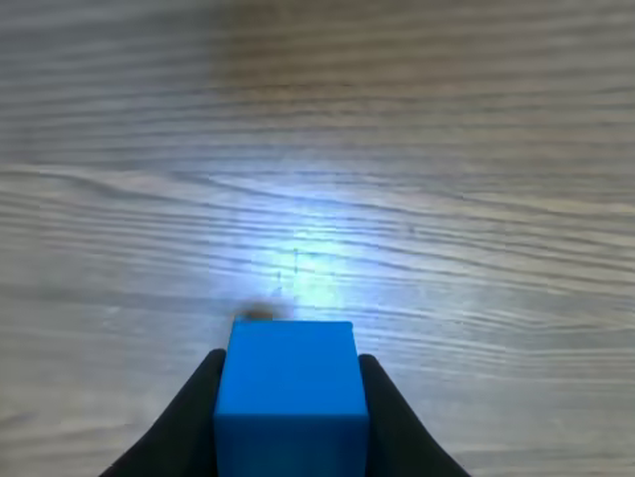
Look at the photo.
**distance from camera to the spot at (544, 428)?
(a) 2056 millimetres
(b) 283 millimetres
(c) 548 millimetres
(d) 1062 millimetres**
(b)

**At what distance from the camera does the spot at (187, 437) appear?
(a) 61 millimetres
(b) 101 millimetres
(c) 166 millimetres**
(a)

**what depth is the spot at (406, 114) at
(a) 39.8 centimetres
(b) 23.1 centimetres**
(b)

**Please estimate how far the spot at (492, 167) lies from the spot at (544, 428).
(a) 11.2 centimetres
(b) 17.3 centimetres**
(b)

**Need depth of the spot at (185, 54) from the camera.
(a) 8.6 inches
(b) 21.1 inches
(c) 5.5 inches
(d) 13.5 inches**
(a)

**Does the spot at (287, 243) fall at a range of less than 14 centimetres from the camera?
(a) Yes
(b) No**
(b)

